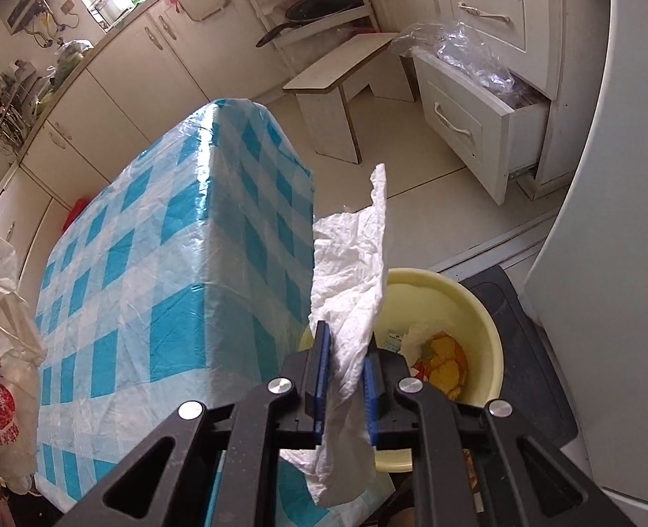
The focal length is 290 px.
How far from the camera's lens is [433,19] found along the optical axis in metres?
0.449

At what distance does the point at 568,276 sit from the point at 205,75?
134.5cm

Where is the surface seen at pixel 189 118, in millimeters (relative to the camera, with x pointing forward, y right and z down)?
(342, -196, -204)

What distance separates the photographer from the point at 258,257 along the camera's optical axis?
28.3 centimetres

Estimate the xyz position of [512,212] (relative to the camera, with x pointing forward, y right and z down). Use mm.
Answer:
(545, 422, -116)

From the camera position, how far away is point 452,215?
1.972ft

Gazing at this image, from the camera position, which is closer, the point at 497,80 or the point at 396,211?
the point at 497,80

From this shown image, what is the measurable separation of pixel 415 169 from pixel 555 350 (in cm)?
54.7

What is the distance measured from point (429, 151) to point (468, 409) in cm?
76.8

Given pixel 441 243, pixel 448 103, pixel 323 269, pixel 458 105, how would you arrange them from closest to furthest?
pixel 323 269 < pixel 458 105 < pixel 448 103 < pixel 441 243

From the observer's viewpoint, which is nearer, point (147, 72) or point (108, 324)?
point (108, 324)

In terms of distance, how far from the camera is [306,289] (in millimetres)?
437

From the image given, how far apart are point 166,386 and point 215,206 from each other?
5.54 inches

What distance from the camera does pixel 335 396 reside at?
98 mm

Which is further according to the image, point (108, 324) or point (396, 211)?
point (396, 211)

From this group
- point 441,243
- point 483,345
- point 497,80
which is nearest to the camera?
point 483,345

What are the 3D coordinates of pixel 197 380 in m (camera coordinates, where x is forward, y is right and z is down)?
(0.136, -0.069, 0.062)

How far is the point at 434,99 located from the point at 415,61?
10.1 centimetres

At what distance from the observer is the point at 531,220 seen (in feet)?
1.696

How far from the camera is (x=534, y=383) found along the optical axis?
0.368 m

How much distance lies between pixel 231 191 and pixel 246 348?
0.490 ft

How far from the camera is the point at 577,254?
21.6 cm

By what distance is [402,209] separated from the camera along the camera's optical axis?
25.86 inches
